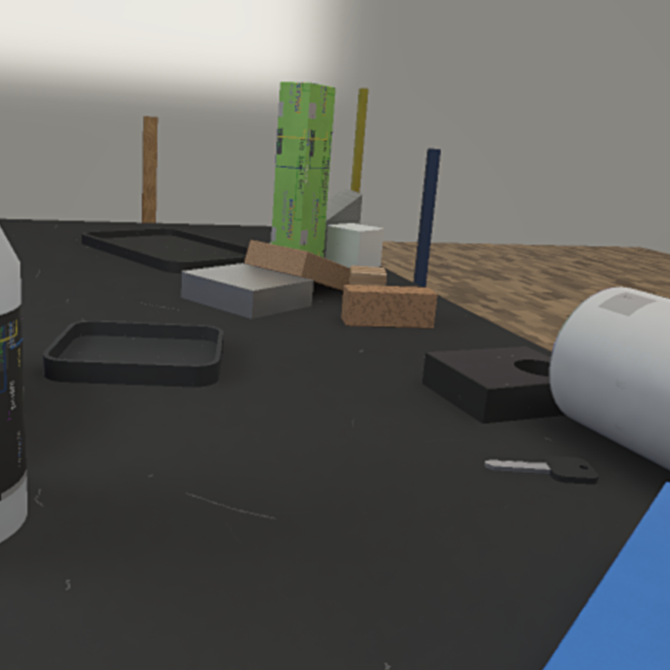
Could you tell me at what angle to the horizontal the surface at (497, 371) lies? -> 0°
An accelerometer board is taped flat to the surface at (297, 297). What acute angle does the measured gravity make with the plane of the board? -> 0°
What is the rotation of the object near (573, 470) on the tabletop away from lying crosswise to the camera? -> 2°
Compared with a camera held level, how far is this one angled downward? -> 16°
